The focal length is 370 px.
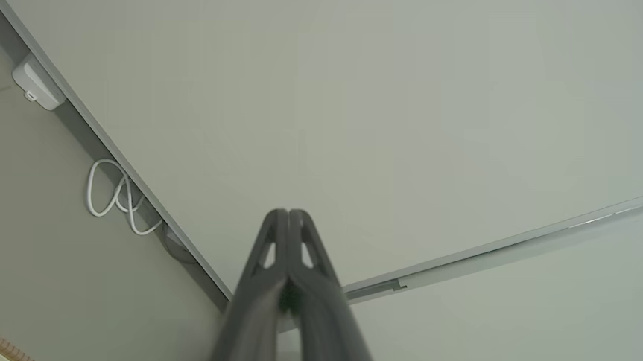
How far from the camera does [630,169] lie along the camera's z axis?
0.776 metres

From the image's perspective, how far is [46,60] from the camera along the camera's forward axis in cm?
62.8

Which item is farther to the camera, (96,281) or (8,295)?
(96,281)

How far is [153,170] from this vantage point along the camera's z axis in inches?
29.44

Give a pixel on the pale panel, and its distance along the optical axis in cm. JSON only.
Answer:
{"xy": [418, 87], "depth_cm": 68.0}

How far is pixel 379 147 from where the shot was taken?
2.420 feet

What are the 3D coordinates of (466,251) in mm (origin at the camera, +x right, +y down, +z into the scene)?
(343, 171, 881)

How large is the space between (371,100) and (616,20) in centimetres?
42.4

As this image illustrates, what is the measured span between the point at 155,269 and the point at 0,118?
0.420 metres

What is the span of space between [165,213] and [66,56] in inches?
14.26

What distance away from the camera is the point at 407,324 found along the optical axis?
1.004 metres

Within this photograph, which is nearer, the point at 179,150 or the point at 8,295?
the point at 8,295

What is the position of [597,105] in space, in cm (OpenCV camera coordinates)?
(51.4, -14.0, 70.5)

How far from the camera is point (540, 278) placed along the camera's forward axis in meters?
0.921

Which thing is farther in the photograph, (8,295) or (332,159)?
(332,159)

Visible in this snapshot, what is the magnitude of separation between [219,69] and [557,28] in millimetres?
583

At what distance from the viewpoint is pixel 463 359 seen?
1.078 meters

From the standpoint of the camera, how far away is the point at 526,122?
2.359ft
